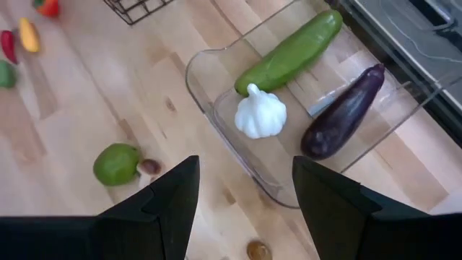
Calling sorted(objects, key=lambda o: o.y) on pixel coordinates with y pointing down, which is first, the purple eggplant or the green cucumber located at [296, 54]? the green cucumber
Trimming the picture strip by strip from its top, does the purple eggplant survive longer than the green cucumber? yes
